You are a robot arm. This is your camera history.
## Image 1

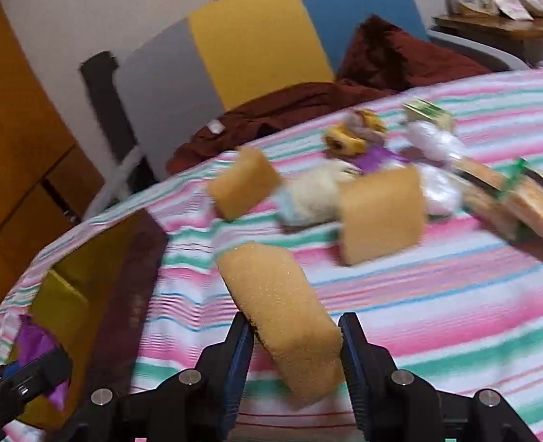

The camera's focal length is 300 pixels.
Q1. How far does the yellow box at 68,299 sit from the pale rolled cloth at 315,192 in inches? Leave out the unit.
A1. 17.4

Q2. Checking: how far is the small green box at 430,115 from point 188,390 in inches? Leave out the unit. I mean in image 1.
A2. 14.0

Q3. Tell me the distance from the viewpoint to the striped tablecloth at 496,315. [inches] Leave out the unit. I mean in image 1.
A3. 5.5

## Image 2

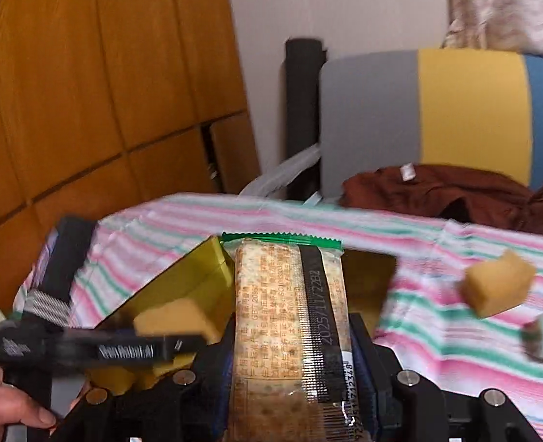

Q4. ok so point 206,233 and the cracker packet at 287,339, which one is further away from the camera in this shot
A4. point 206,233

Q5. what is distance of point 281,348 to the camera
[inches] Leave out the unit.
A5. 3.5

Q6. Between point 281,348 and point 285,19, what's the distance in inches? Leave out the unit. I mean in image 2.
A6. 57.9

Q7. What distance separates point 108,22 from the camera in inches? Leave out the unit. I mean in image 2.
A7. 30.2

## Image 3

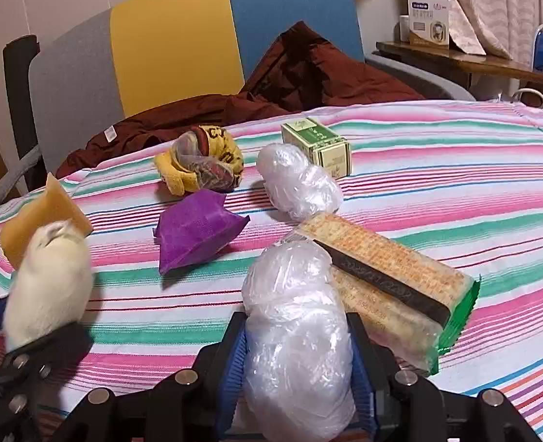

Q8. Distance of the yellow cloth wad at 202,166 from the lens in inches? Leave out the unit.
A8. 8.4

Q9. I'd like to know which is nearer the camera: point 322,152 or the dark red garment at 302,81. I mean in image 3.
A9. point 322,152

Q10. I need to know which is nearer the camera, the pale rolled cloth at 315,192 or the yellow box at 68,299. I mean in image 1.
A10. pale rolled cloth

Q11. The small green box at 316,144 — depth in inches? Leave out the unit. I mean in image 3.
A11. 8.5

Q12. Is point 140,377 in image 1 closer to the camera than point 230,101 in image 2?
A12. Yes

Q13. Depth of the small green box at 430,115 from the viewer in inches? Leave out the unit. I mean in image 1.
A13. 11.8

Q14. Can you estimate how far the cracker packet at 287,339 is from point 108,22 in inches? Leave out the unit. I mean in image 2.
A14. 46.0

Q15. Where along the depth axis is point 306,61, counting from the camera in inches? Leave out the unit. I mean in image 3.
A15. 25.1

